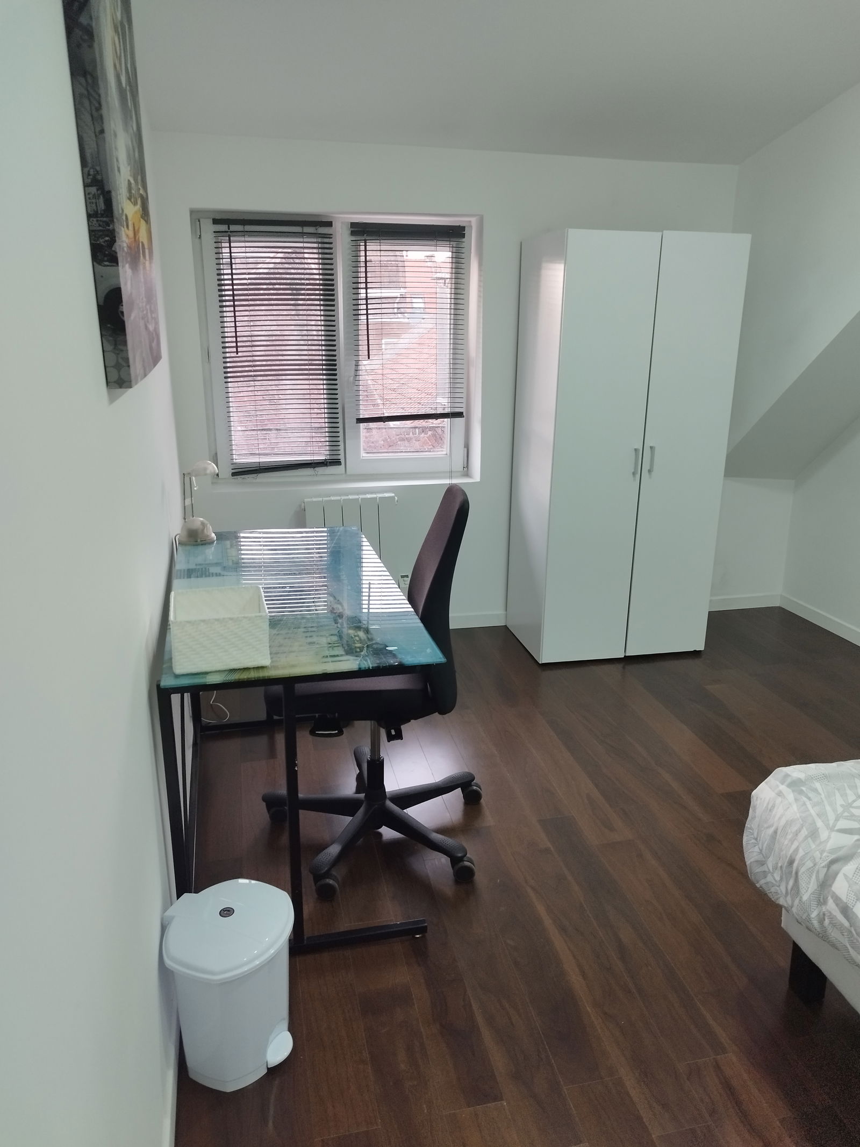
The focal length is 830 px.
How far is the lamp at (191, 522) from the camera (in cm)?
271.8
